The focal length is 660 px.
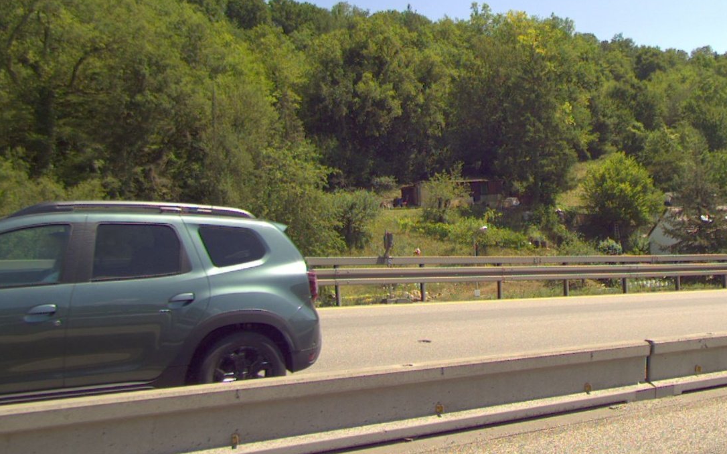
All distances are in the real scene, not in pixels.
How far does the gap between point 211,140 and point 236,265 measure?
4444 cm

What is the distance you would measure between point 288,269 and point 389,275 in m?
0.89

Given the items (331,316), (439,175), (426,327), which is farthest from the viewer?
(439,175)

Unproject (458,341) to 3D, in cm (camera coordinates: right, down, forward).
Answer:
(123, 142, 839)

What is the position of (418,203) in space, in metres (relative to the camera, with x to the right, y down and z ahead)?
(6.02, -2.44, 71.22)

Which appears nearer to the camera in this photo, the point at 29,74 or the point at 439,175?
the point at 29,74

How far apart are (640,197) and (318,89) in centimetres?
3790

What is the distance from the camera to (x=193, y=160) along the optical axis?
5938 cm

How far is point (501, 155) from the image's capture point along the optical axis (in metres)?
73.9

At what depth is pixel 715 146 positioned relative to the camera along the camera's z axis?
73359 millimetres

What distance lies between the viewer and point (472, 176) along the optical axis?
244 ft

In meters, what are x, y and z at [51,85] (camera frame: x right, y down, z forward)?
(-23.78, -10.49, 53.58)

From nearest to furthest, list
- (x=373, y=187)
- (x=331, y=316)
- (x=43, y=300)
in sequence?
(x=43, y=300), (x=331, y=316), (x=373, y=187)

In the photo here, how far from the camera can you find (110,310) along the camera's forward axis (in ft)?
16.0

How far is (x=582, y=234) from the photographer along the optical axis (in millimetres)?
67332

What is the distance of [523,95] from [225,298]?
6981 centimetres

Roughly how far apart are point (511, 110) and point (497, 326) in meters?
64.8

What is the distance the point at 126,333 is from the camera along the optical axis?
487cm

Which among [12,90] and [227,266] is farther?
[12,90]

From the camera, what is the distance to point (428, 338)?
8.45m

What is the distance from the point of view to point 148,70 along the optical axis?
52.7 meters

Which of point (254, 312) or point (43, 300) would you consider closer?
point (43, 300)

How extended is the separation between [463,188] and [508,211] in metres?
6.24
